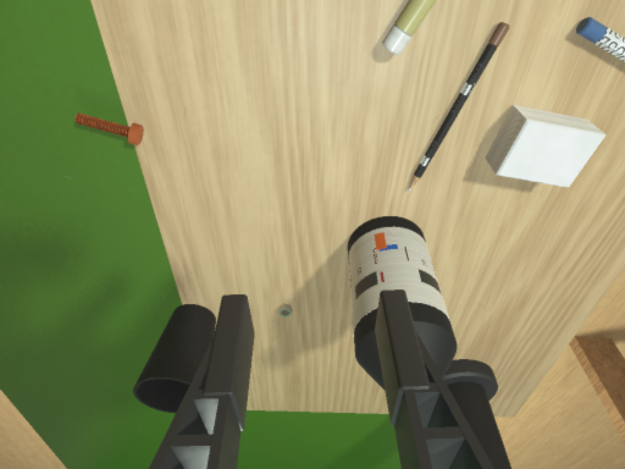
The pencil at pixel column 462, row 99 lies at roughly 0.263 m from the camera.
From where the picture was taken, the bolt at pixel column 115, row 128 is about 0.278 m away.
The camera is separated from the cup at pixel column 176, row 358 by 0.357 m.
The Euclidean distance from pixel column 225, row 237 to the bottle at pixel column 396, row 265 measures 0.156 m.
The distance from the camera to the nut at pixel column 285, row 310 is 0.418 m.
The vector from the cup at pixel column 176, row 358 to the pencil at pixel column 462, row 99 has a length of 0.316 m.
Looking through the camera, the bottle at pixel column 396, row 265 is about 0.289 m away.
